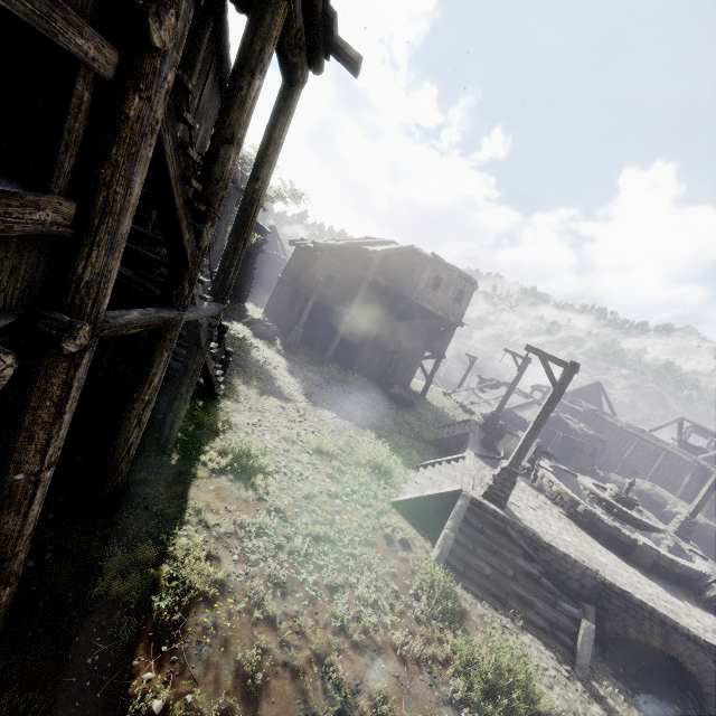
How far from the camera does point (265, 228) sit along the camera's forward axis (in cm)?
2831

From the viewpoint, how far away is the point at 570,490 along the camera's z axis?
44.1 ft

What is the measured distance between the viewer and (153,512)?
22.3 ft

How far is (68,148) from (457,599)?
9.96 metres

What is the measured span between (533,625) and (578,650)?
0.99 meters

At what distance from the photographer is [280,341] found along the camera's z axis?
912 inches

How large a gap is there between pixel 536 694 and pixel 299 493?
622cm

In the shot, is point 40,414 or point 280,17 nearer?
point 40,414

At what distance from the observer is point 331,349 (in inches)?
945

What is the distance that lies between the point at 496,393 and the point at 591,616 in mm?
26756

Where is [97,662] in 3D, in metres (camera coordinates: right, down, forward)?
(-3.33, 3.90, 4.58)

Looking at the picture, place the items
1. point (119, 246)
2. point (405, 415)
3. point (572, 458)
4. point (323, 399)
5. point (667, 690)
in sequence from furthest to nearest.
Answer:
point (572, 458)
point (405, 415)
point (323, 399)
point (667, 690)
point (119, 246)

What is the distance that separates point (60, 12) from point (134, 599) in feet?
21.6

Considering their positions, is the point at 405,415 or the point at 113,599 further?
the point at 405,415

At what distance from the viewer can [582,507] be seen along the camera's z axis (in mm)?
12586

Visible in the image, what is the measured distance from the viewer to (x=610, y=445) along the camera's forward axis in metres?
37.5

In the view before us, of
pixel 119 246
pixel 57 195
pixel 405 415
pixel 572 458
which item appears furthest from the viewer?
pixel 572 458

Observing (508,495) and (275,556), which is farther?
(508,495)

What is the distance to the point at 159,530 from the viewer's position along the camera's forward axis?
650cm

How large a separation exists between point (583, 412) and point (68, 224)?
149 ft

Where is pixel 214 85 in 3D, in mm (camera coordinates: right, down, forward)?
(-3382, -6409, 8422)

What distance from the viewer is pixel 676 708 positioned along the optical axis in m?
8.40

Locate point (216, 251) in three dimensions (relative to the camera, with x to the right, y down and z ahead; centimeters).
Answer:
(-495, -374, 1252)
